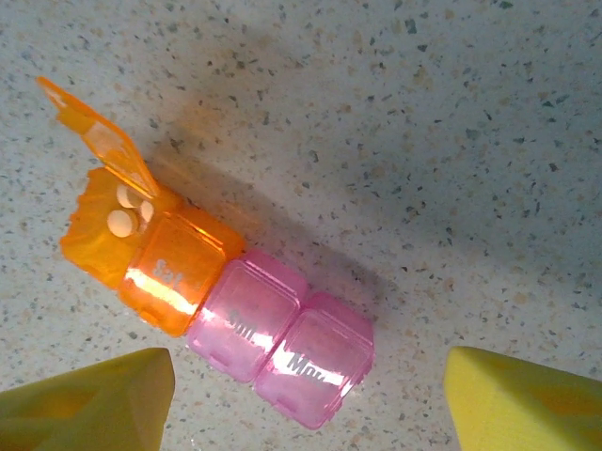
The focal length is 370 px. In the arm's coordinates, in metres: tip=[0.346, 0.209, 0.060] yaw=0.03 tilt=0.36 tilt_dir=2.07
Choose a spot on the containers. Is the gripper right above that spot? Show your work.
Containers: at (235, 319)
Spot straight below the gripper: (321, 324)
Error right in the image ≈ -0.028 m
Error up in the image ≈ 0.001 m
Image right, in the arm's axes = (cos(yaw), sin(yaw)) = (cos(0.03), sin(0.03)) = (1.000, 0.030)
Image up, in the arm's axes = (-sin(yaw), cos(yaw)) = (-0.030, 1.000)
Move = error right · image right + error up · image up = -0.028 · (1.000, 0.030) + 0.001 · (-0.030, 1.000) = (-0.028, 0.000) m
Target = tip + move = (0.346, 0.209) + (-0.028, 0.000) = (0.318, 0.209) m
Distance to move = √((-0.028)² + 0.000²) = 0.028 m
Lined up (within 0.02 m)? 0.028 ≥ 0.02, so no
